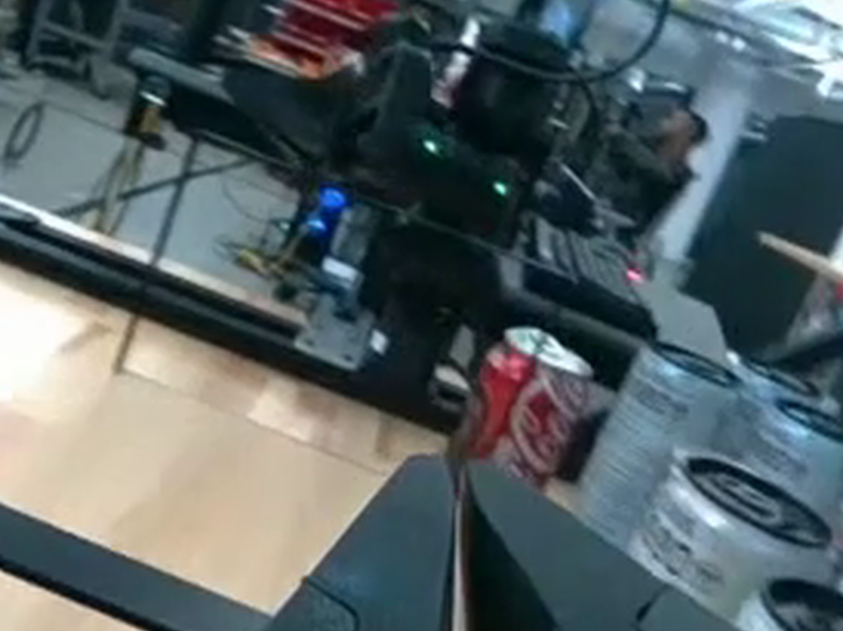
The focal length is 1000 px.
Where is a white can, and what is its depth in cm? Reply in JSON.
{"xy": [730, 537], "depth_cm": 31.7}
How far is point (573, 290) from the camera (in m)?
1.106
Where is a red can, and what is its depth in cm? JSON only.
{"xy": [530, 389], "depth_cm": 56.7}
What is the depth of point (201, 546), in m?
0.396
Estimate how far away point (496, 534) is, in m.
0.086
